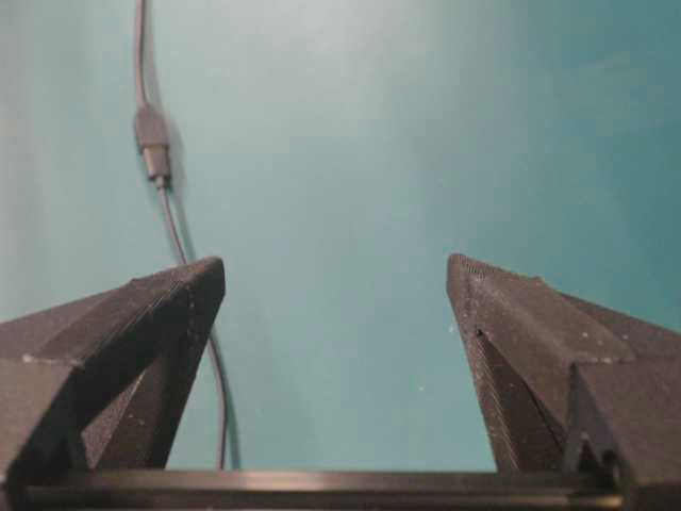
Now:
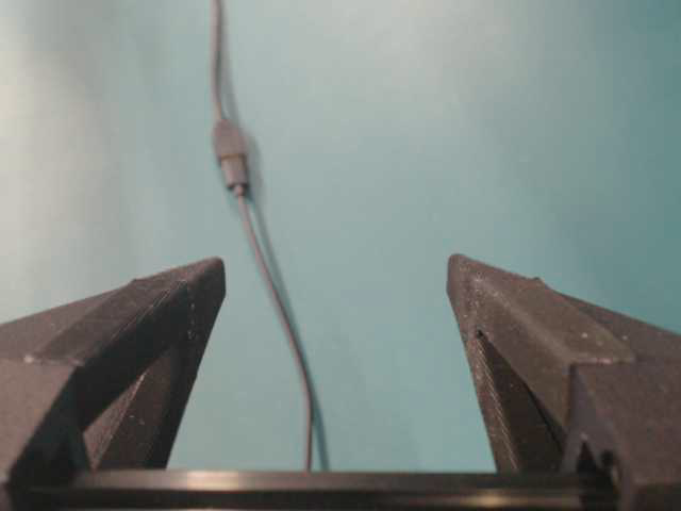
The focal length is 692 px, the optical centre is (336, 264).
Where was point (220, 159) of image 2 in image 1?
[142, 147]
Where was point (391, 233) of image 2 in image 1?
[310, 240]
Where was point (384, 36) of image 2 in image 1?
[313, 39]
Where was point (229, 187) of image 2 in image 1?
[150, 178]
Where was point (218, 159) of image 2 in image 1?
[140, 147]
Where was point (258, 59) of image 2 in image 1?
[184, 44]
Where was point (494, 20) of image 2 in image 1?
[419, 38]
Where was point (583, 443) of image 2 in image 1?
on the gripper
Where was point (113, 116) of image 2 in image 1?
[25, 86]
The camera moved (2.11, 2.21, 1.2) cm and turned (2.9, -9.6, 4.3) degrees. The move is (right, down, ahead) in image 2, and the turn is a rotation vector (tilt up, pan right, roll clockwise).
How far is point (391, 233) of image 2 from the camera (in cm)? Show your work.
Match in image 1: (310, 240)
Lens distortion: small
With the camera's turn undone = (310, 240) rotated by (-2.9, 9.6, -4.3) degrees = (426, 273)
Disparity in y = 273 - 233 = 40 px
Pixels from centre = 273 - 264 = 9 px
Depth = (focal length * move down - pixels from centre * move ahead) / disparity = (692 * 2.21 - 9 * 1.2) / 40 = (1529.32 - 10.8) / 40 = 1518.52 / 40 = 38.0 cm
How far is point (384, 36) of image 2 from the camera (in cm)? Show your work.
Match in image 1: (313, 39)
Lens distortion: small
With the camera's turn undone = (313, 39) rotated by (-2.9, 9.6, -4.3) degrees = (413, 74)
Disparity in y = 74 - 36 = 38 px
Pixels from centre = 74 - 264 = -190 px
Depth = (focal length * move down - pixels from centre * move ahead) / disparity = (692 * 2.21 - (-190) * 1.2) / 38 = (1529.32 - (-228)) / 38 = 1757.32 / 38 = 46.2 cm
